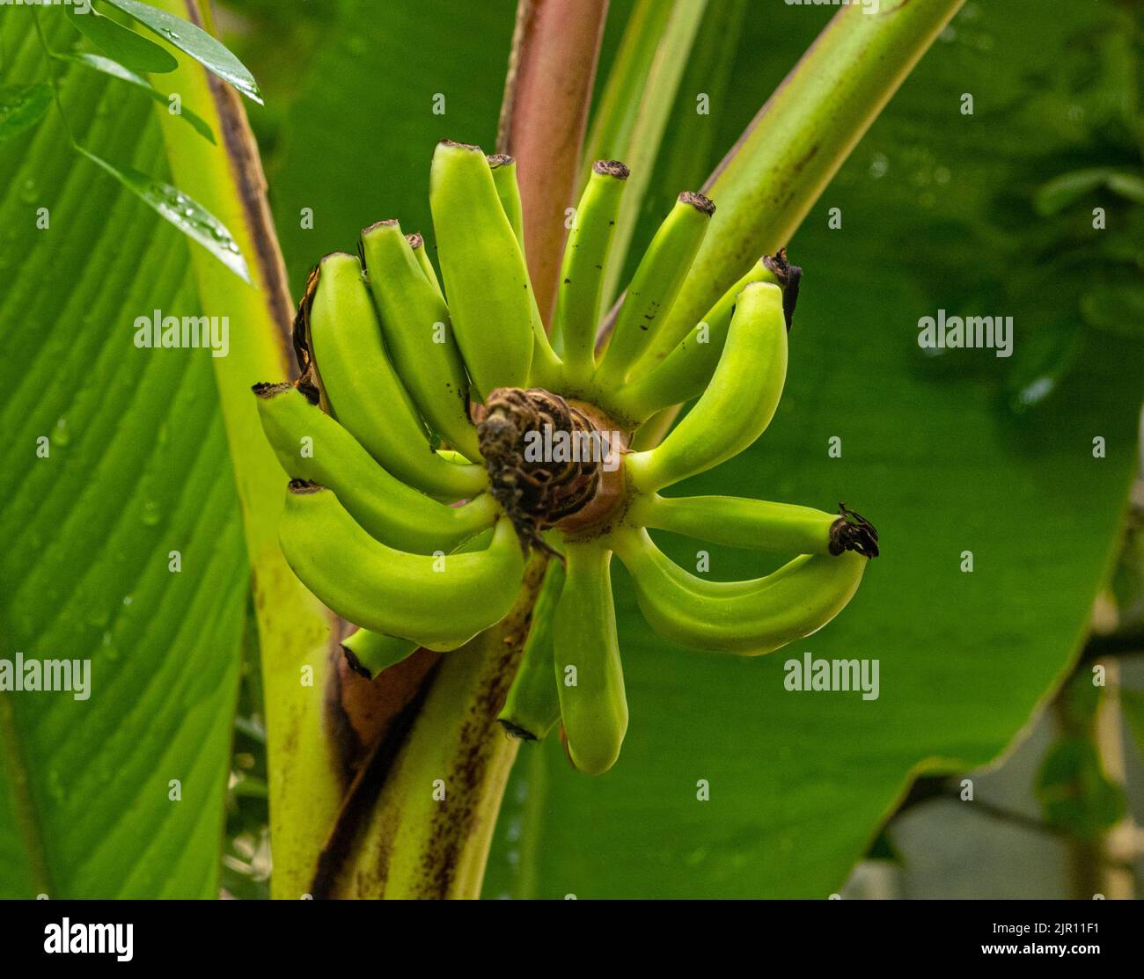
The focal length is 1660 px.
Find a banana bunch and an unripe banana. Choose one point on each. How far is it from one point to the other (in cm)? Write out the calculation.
Banana bunch: at (538, 448), depth ~ 64.9 cm
Unripe banana: at (481, 269), depth ~ 66.8 cm
Offset across the image ~ 7.6 cm
Depth offset = 66.8 - 64.9 = 1.9 cm
Straight-line distance = sqrt(offset across the image**2 + depth offset**2) = sqrt(7.6**2 + 1.9**2) = 7.8 cm
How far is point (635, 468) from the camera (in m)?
0.686
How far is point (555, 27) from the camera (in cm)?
80.9
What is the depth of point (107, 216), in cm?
92.5
